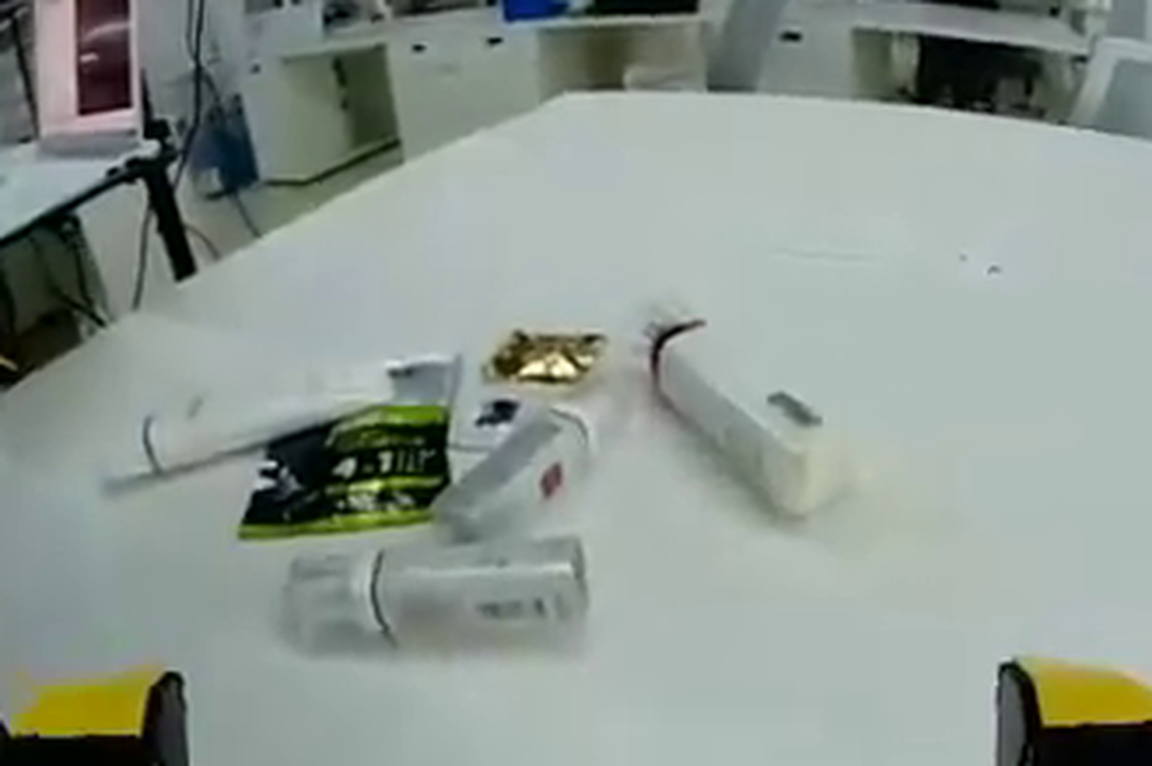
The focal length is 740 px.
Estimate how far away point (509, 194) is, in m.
0.78
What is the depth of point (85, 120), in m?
0.71
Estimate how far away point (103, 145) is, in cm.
69.5
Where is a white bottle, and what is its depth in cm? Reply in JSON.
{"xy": [775, 438], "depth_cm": 31.8}
